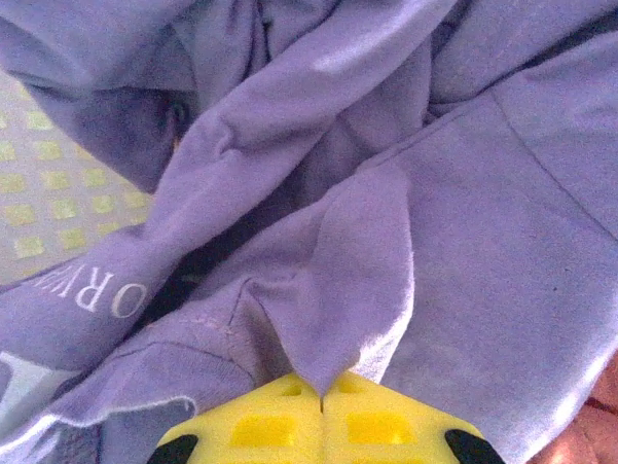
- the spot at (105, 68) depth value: 123 millimetres
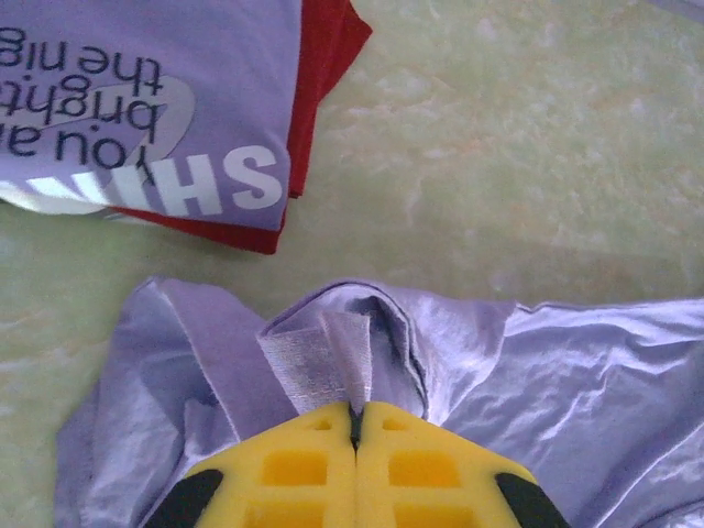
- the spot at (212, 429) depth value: 247 millimetres
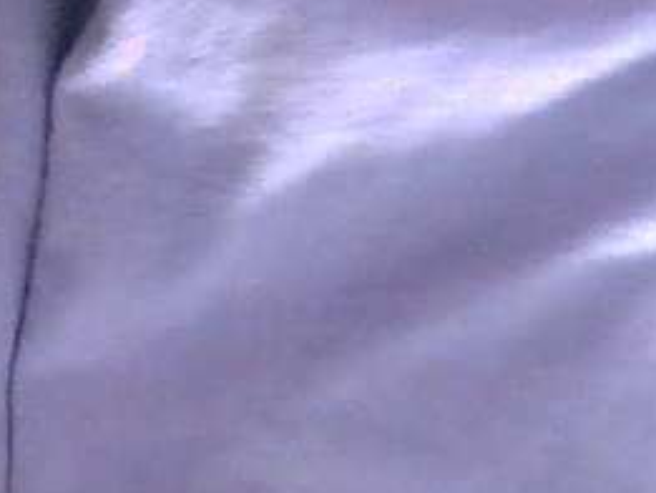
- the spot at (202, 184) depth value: 139 millimetres
